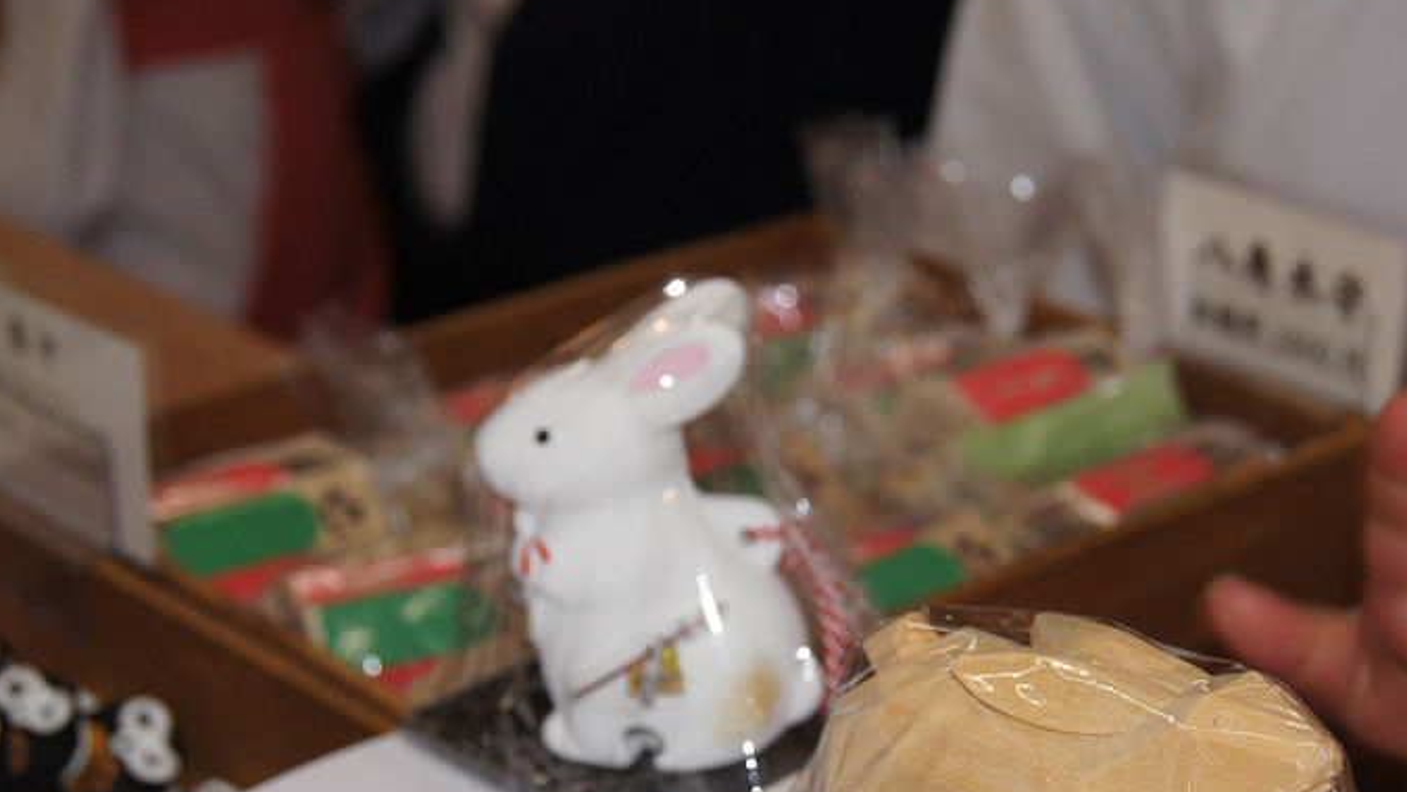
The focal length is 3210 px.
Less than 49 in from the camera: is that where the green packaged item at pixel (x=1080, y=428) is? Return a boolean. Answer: True
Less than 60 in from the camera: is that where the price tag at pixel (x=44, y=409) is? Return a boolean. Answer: True
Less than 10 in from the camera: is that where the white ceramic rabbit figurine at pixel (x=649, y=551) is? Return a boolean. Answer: False
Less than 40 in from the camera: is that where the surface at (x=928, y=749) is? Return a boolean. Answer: True
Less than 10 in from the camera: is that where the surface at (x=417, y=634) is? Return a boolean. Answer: False
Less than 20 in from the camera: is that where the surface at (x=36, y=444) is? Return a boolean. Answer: False
